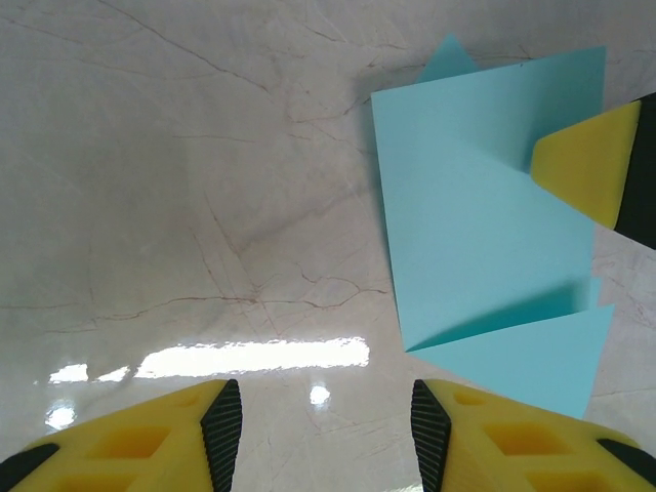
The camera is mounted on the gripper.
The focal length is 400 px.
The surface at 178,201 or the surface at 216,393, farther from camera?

the surface at 178,201

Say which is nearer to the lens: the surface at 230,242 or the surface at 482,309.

the surface at 230,242

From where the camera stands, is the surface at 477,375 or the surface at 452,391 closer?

the surface at 452,391

